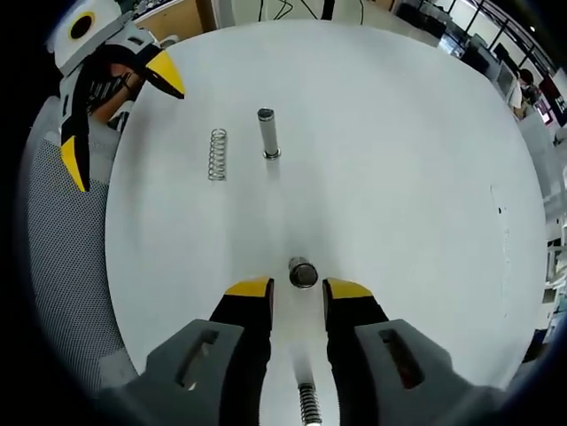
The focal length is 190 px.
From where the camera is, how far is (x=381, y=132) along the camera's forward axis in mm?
196

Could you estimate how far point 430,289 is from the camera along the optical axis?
0.142 meters

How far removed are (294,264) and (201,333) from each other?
0.098 m

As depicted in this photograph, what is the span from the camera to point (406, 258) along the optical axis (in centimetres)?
15.2

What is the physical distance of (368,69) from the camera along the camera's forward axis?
9.27 inches

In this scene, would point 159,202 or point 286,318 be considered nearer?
point 286,318

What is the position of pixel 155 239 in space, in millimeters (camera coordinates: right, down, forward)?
(-135, 34, 149)

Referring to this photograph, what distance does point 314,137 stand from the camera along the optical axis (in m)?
0.188

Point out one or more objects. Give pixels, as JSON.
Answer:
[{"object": "spring-covered pin", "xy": [303, 272]}]

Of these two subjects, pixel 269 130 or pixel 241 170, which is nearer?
pixel 269 130

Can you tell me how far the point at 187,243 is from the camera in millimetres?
150

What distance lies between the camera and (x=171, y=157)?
17.7cm

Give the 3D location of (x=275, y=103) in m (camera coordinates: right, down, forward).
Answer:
(-0.019, -0.121, 0.201)

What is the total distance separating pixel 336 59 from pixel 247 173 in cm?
24.9

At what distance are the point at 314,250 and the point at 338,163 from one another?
0.287 ft

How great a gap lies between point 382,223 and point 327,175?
0.229 ft

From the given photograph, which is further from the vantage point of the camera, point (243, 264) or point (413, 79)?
point (413, 79)

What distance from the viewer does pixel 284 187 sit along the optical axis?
0.556 feet
